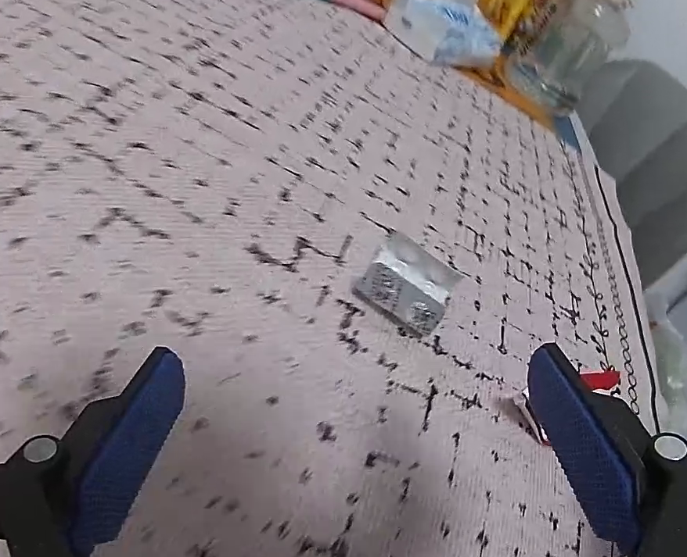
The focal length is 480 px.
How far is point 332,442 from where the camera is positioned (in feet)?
0.583

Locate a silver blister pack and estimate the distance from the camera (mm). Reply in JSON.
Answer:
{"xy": [406, 284], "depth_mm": 231}

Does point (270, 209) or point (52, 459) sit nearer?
point (52, 459)

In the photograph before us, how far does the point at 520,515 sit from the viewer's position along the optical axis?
0.188 meters

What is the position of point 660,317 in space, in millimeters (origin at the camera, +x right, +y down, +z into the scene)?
(784, 120, 1014)

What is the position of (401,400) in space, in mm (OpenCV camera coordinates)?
(24, 53, 203)

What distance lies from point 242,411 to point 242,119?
0.596 feet

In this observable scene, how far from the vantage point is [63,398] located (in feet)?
0.461

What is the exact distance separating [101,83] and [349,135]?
167 mm

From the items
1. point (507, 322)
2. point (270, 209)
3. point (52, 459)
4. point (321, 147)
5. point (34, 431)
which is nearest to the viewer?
point (52, 459)

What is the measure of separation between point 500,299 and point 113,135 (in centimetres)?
23.7

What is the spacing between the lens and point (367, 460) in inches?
7.02

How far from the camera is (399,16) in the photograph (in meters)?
0.485

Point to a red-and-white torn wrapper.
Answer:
(597,386)

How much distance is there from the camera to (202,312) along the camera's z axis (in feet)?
0.617

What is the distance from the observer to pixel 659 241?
68.6 cm

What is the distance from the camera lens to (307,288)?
22.0cm

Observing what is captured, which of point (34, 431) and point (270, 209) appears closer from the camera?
point (34, 431)

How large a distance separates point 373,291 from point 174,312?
94 millimetres
